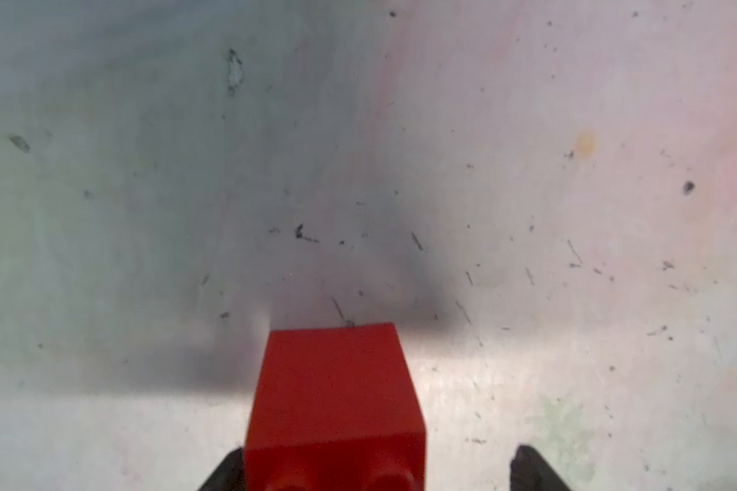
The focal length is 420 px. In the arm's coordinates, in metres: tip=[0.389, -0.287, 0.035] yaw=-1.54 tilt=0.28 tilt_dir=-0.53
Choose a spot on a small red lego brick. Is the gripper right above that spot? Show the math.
Small red lego brick: pixel (338, 437)
Where the gripper would land: (381, 454)
Error right in the picture ≈ -0.010 m
Error up in the picture ≈ 0.018 m
Picture right, in the arm's axes = (cos(yaw), sin(yaw)) = (cos(-1.54), sin(-1.54)) = (0.031, -1.000)
Picture up, in the arm's axes = (-sin(yaw), cos(yaw)) = (1.000, 0.031)
Move = error right × picture right + error up × picture up = -0.010 × (0.031, -1.000) + 0.018 × (1.000, 0.031) = (0.018, 0.011) m
New position = tip + move = (0.389, -0.287) + (0.018, 0.011) = (0.407, -0.276) m
Length of the move = √(0.018² + 0.011²) = 0.021 m
Lined up (within 0.02 m)? 0.021 ≥ 0.02, so no
